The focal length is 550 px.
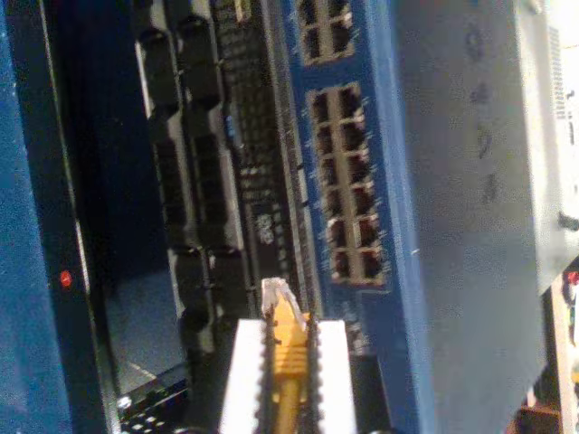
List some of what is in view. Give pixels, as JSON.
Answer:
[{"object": "cable", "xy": [288, 357]}]

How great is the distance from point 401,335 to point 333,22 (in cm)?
13.6

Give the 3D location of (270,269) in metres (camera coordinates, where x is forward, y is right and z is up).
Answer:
(0.259, -0.012, -0.026)

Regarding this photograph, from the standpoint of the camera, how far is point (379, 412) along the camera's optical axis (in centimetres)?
18.8

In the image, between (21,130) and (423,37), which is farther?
(21,130)

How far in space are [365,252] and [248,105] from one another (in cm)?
8.5

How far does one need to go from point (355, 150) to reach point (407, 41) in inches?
2.27

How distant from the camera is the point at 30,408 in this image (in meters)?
0.376

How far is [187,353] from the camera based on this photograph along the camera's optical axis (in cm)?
29.3

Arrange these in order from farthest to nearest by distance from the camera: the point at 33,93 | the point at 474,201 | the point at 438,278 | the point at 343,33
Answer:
the point at 33,93 > the point at 474,201 > the point at 438,278 > the point at 343,33

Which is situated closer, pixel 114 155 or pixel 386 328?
pixel 386 328

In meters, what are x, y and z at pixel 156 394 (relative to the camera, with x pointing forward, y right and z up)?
(0.442, -0.112, -0.143)

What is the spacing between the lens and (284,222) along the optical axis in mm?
251

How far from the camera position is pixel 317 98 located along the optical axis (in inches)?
9.56

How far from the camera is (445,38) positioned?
11.26 inches

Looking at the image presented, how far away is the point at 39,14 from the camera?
35.9cm

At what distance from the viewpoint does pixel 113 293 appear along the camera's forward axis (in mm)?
409

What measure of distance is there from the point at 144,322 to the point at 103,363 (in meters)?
0.052
